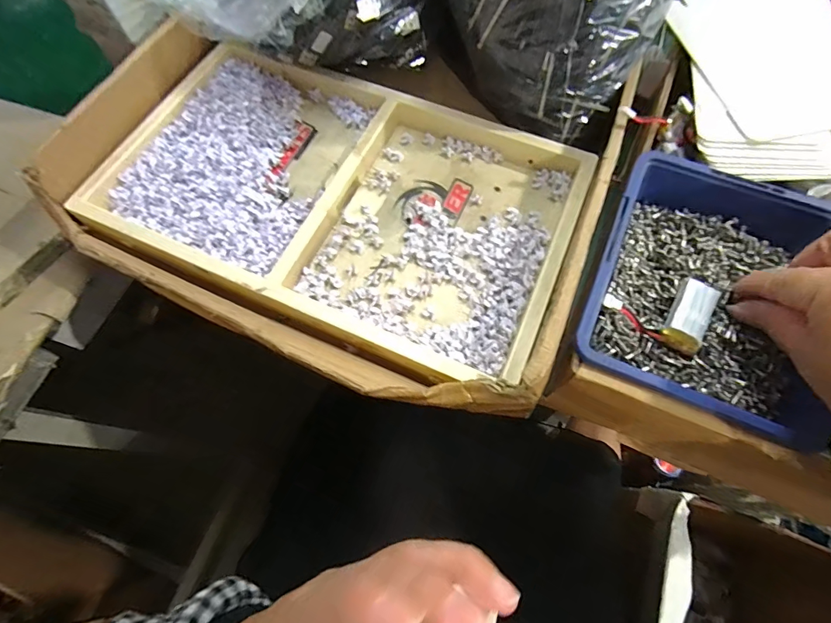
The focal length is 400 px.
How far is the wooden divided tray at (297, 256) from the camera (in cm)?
29.1
